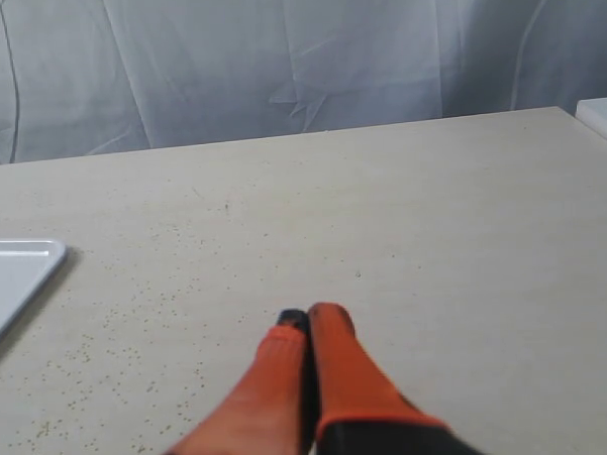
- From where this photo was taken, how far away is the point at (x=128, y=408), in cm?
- 31.5 centimeters.
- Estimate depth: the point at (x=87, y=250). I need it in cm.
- 46.1 centimeters.
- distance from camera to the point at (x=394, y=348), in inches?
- 13.4 inches.
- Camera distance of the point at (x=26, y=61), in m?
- 0.650 meters.
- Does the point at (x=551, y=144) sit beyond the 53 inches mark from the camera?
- No.
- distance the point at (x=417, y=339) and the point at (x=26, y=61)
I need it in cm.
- 61.0 centimeters.
